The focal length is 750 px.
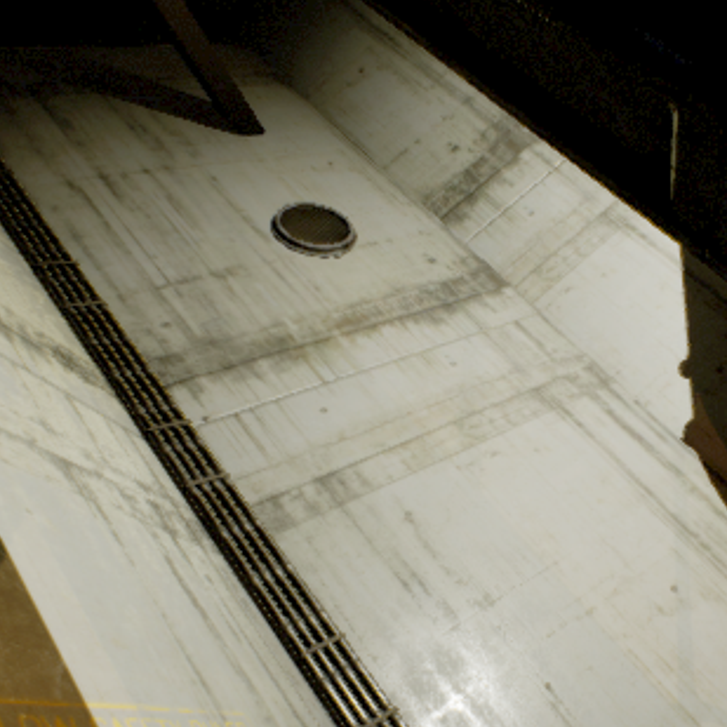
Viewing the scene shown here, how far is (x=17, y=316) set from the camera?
17.5ft

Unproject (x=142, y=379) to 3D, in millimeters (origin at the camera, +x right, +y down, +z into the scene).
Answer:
(-1584, 149, 5910)

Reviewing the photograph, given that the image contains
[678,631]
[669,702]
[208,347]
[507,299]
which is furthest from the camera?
[507,299]

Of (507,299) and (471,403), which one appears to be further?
(507,299)

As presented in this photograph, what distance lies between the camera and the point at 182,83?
9741 mm

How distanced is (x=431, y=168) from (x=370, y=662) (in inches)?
238

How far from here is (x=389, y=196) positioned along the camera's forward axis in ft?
28.6

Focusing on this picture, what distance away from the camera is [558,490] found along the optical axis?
581cm

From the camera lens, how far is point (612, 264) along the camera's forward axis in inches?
298

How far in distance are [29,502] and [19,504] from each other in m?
0.08

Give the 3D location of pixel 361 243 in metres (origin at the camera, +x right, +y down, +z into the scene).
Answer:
(0.03, -1.20, 7.92)

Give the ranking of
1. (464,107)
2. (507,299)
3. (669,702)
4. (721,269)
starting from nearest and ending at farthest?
(721,269)
(669,702)
(507,299)
(464,107)

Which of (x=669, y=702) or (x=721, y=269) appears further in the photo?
(x=669, y=702)

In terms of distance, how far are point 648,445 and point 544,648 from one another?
2.41 metres

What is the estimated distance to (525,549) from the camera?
5334mm

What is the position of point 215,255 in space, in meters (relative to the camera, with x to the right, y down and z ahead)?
(-1.30, -0.96, 7.34)

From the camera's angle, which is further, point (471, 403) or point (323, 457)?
point (471, 403)

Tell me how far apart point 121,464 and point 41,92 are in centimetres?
576

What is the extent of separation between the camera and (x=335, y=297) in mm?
7183

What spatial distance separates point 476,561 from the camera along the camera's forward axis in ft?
17.0

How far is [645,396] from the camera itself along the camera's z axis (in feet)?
22.4

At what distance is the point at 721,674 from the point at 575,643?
1.08 meters

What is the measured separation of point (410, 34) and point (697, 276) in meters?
6.05
